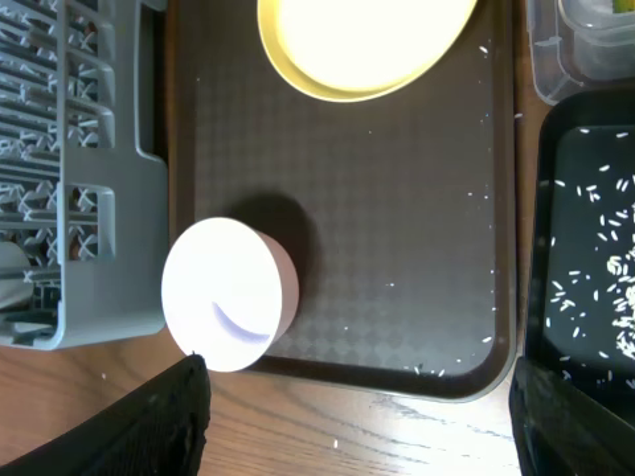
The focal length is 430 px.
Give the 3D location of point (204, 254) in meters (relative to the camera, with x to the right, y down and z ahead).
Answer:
(-0.096, 0.014, 0.378)

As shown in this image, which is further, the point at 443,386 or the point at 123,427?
the point at 443,386

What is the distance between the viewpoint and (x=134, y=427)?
76 mm

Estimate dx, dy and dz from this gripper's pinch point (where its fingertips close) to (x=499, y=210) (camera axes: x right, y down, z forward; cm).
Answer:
(11.7, -5.3, 19.0)

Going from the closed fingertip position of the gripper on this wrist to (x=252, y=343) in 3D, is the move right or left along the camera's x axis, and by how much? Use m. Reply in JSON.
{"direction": "left", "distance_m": 0.063}

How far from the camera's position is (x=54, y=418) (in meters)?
0.521

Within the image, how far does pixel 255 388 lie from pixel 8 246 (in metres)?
0.336

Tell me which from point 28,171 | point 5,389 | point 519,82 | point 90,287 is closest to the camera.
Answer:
point 519,82

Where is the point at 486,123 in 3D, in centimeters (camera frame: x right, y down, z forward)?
(11.7, -8.0, 28.9)

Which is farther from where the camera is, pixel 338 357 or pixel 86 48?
pixel 86 48

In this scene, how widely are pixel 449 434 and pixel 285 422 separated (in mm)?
140

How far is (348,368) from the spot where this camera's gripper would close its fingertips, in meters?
0.256

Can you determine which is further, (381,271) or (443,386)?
(381,271)

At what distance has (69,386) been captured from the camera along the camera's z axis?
0.509 m

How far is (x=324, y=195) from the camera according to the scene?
353mm

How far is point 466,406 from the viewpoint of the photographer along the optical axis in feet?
0.973

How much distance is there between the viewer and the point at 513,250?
0.278 m

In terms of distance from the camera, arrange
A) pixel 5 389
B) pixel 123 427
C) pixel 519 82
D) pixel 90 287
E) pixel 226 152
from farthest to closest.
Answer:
pixel 5 389
pixel 226 152
pixel 90 287
pixel 519 82
pixel 123 427

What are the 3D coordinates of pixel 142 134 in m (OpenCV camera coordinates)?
(-0.164, -0.098, 0.417)

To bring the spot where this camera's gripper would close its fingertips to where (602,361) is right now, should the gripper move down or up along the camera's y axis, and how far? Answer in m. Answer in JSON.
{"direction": "down", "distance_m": 0.044}

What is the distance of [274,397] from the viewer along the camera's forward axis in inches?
14.76

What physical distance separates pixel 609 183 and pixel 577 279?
64 mm

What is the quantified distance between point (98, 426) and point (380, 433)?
0.296m

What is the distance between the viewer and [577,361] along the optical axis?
26.2 cm

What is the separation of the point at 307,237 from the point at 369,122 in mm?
106

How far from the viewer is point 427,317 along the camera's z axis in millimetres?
310

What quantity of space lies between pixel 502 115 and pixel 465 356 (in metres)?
0.170
